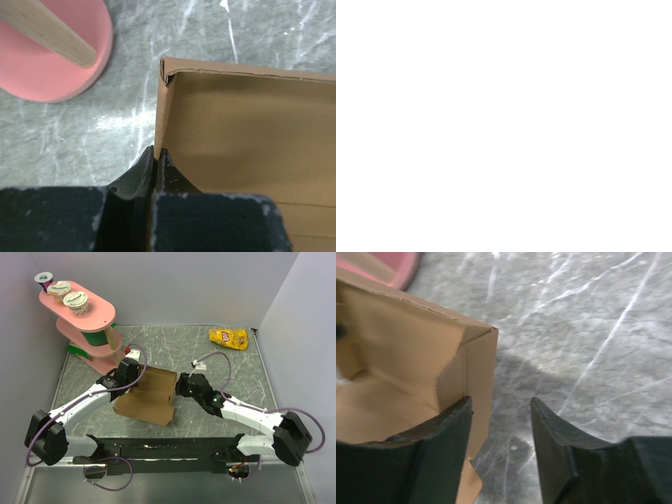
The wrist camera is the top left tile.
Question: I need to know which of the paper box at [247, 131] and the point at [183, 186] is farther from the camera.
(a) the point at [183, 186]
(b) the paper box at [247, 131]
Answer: (b) the paper box at [247, 131]

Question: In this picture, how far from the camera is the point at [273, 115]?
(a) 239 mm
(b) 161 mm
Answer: (b) 161 mm

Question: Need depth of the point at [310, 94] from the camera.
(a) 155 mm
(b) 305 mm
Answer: (a) 155 mm

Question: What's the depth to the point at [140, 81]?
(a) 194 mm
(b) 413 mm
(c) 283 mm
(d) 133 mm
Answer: (c) 283 mm

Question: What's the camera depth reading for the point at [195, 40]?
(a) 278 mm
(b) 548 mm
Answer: (a) 278 mm

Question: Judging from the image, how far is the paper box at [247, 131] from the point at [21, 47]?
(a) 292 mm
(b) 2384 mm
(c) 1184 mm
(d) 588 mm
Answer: (a) 292 mm

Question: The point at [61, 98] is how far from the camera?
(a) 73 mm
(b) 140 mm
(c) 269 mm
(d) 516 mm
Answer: (c) 269 mm

